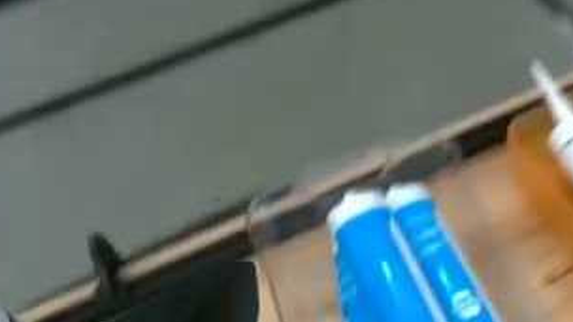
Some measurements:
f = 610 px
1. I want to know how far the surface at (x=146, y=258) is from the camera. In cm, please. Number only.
56.7
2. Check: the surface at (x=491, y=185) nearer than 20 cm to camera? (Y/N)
N
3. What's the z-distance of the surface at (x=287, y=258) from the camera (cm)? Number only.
55.1
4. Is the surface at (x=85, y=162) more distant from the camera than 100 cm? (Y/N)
Y
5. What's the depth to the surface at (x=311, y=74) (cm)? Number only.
188.0
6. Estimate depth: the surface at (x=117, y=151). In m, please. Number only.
1.855
